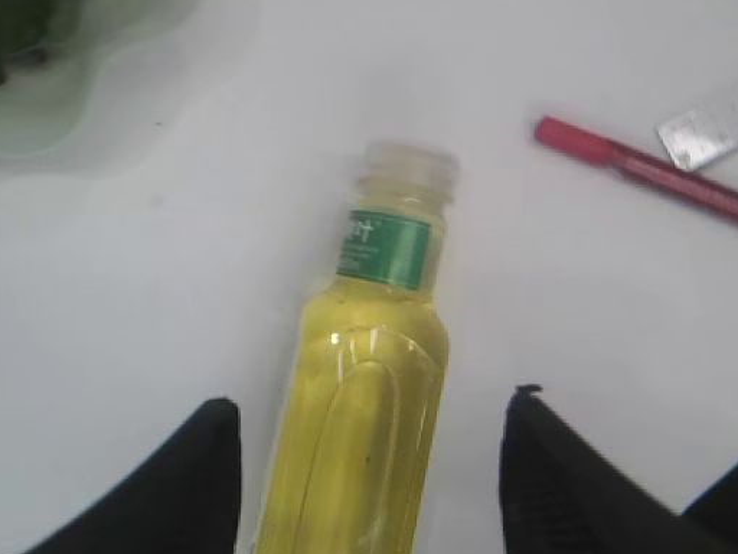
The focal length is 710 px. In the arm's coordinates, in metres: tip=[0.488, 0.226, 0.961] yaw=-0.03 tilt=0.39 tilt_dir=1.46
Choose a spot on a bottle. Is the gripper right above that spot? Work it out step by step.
Bottle: at (359, 442)
Going straight down, the gripper lands at: (353, 350)
Error right in the image ≈ 0.003 m
Error up in the image ≈ -0.034 m
Image right, in the arm's axes = (cos(yaw), sin(yaw)) = (cos(-0.03), sin(-0.03)) = (1.000, -0.030)
Image up, in the arm's axes = (-sin(yaw), cos(yaw)) = (0.030, 1.000)
Move = error right × image right + error up × image up = 0.003 × (1.000, -0.030) + (-0.034) × (0.030, 1.000) = (0.002, -0.034) m
Goal = tip + move = (0.488, 0.226) + (0.002, -0.034) = (0.490, 0.192) m
Distance to move = √(0.002² + (-0.034)²) = 0.034 m
Lined up (within 0.02 m)? 0.034 ≥ 0.02, so no
